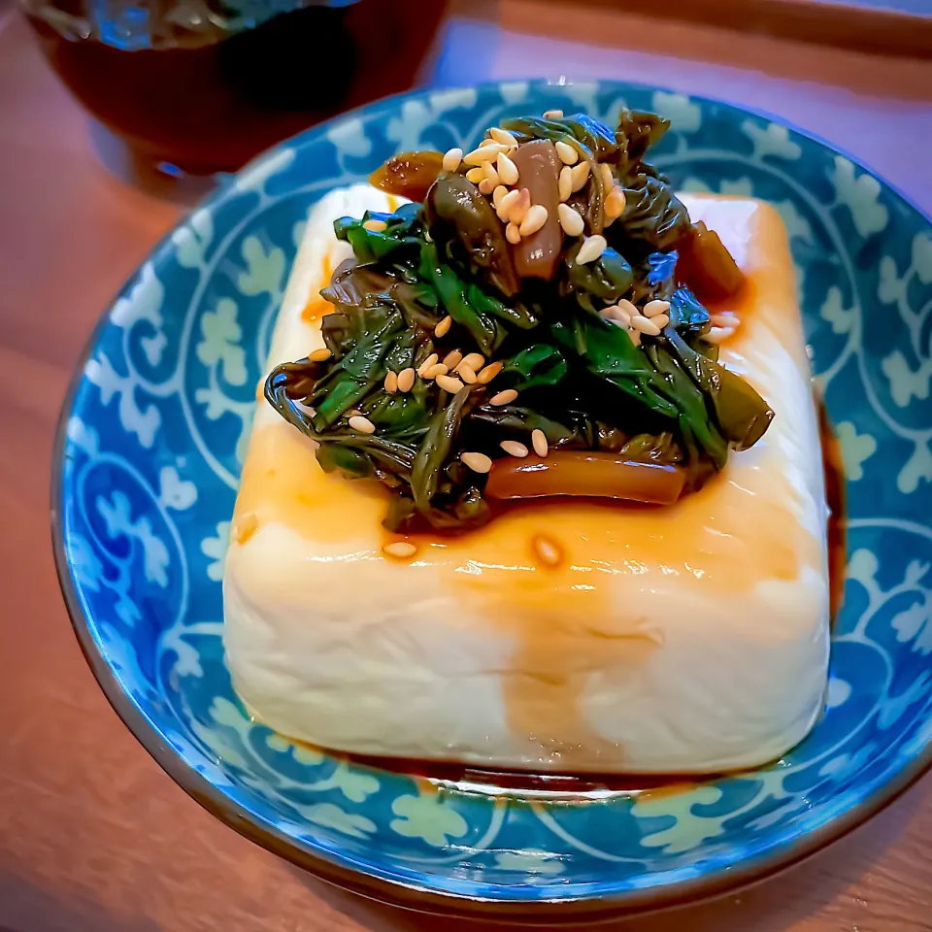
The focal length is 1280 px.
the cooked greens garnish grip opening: 0.056 m.
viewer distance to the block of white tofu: 0.147 m.
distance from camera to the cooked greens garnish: 0.148 m.
